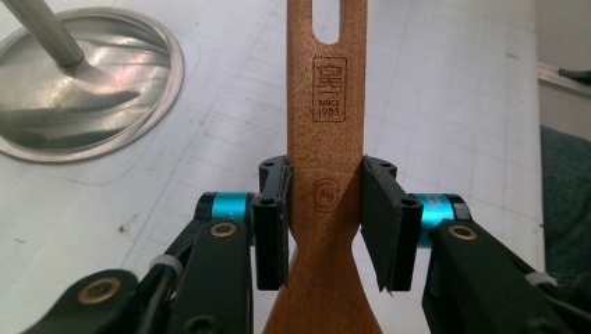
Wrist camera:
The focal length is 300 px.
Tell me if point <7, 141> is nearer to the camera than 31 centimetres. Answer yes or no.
yes
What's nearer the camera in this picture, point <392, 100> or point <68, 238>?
point <68, 238>
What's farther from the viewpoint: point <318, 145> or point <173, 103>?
point <173, 103>
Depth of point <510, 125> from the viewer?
24.0 centimetres
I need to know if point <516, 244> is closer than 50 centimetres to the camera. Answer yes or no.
yes
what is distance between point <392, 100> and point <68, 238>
24.2 centimetres
